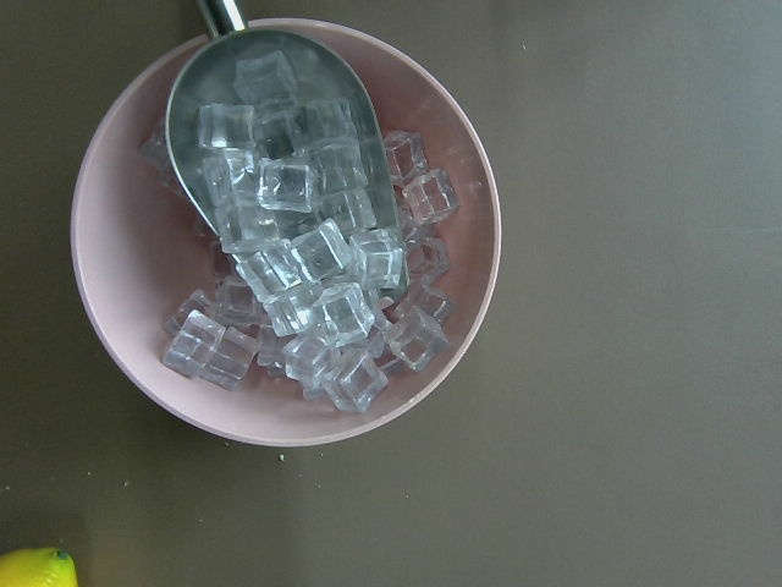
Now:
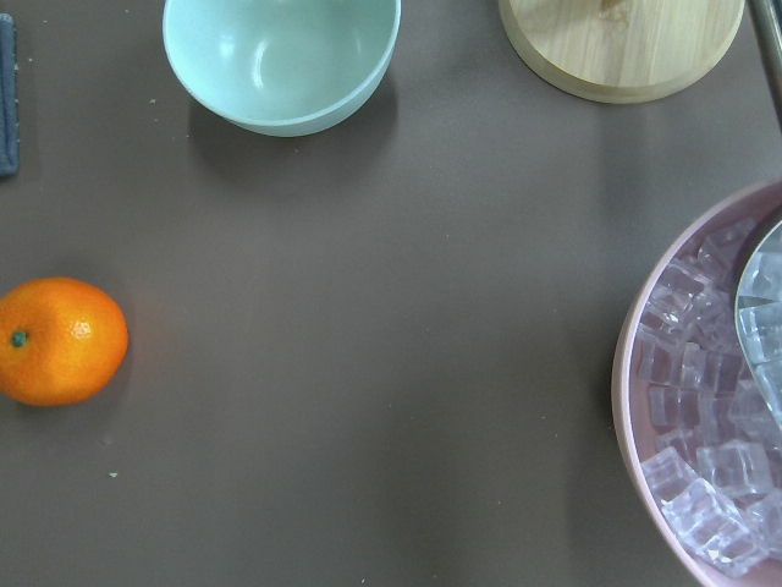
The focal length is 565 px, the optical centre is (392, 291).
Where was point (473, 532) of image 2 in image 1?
[74, 383]
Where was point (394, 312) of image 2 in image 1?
out of view
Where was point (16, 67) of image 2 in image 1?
out of view
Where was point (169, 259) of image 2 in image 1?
out of view
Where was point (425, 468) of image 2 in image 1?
[27, 332]
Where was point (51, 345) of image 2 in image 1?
out of view
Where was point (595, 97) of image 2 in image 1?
out of view
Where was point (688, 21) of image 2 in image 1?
out of view
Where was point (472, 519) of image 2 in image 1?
[73, 371]
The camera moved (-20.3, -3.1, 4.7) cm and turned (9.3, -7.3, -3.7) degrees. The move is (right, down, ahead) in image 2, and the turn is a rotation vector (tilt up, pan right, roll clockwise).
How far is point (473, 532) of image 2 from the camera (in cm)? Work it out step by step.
In image 1: (74, 383)
Lens distortion: small
With the camera's turn undone = (74, 383) rotated by (-9.3, 7.3, 3.7) degrees = (146, 453)
Disparity in x = 146 - 473 = -327 px
Pixels from centre = 146 - 392 = -246 px
Depth = (focal length · move right - pixels from centre · move ahead) / disparity = (565 · (-20.3) - (-246) · 4.7) / (-327) = (-11469.5 - (-1156.2)) / (-327) = -10313.3 / (-327) = 31.5 cm
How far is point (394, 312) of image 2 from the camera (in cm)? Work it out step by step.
In image 1: out of view, so can't triangulate
Depth ≈ 33.8 cm
